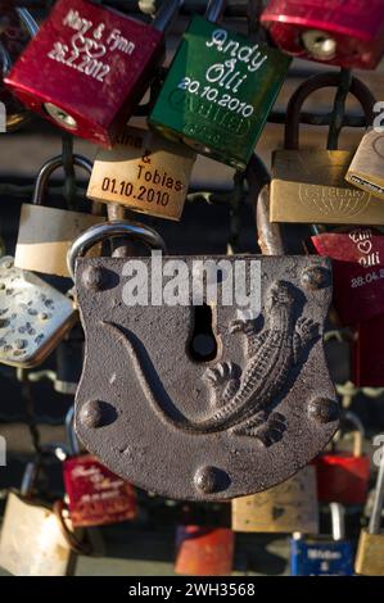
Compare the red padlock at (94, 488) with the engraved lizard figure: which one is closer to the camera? That would be the engraved lizard figure.
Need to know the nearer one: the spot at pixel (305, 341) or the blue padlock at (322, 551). I'd say the spot at pixel (305, 341).
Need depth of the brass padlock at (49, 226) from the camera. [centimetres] 54.6 centimeters, roughly.
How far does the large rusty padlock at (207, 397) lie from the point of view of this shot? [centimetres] Roughly 49.6 centimeters.
